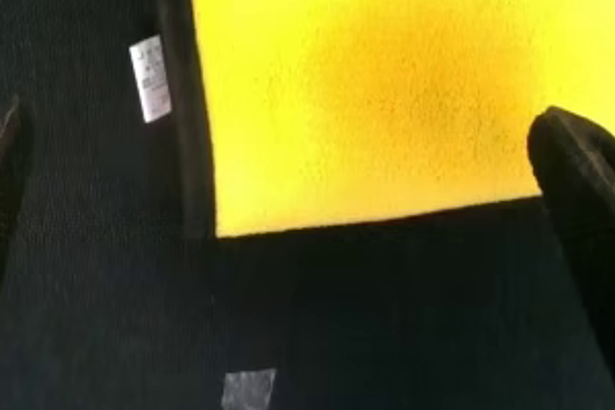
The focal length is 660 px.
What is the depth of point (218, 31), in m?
0.192
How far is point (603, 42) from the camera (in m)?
0.192
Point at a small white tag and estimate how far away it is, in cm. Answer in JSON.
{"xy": [144, 52], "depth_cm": 20.5}
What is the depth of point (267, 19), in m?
0.191
